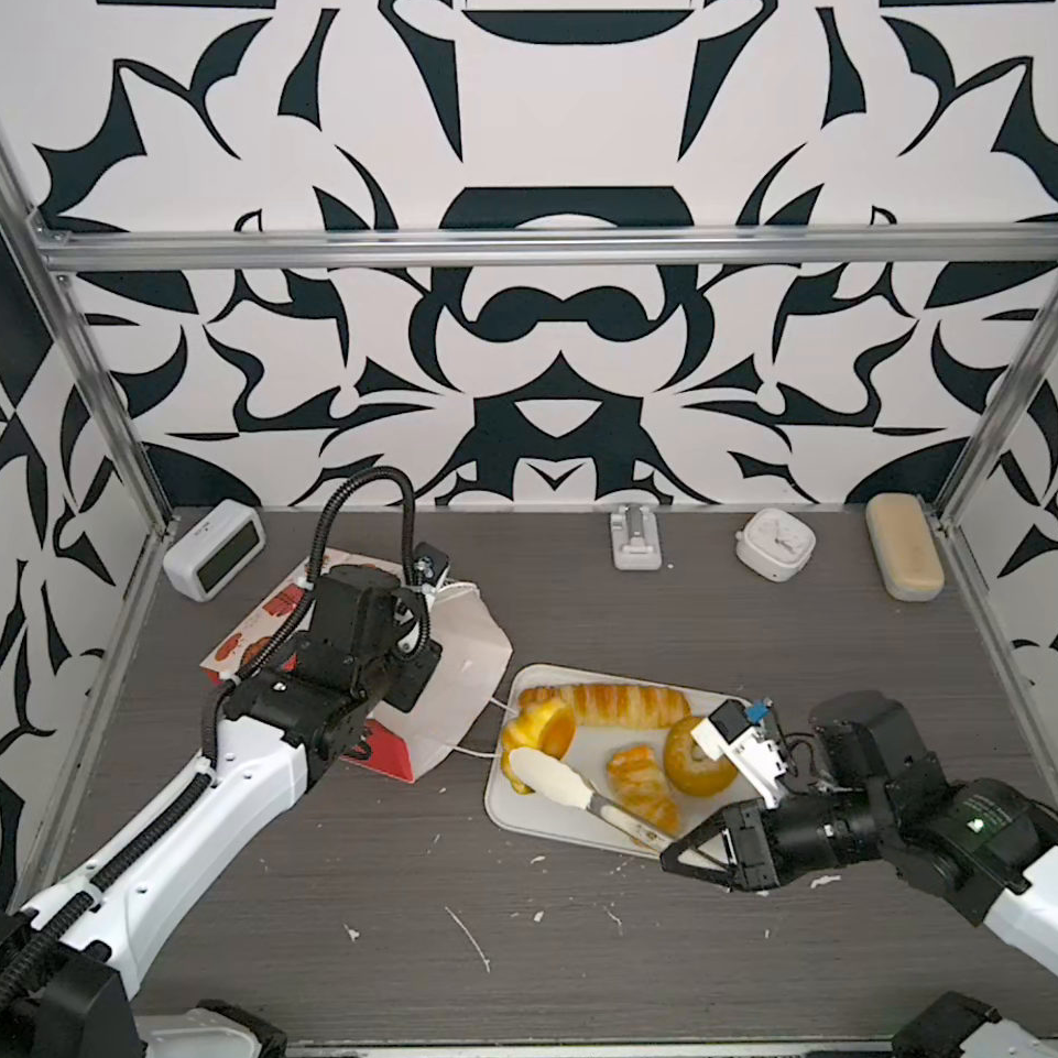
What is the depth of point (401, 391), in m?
1.13
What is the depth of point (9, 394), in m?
0.93
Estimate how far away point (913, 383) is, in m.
1.12
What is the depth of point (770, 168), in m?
0.90
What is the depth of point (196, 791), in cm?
50.0
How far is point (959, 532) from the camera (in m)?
1.27
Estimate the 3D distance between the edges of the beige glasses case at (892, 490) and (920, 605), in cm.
18.8
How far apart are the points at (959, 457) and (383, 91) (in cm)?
90.7
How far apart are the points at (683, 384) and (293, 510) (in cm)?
60.1
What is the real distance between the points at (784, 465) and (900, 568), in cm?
22.4
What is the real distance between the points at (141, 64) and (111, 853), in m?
0.78
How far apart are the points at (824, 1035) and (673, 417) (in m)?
0.76
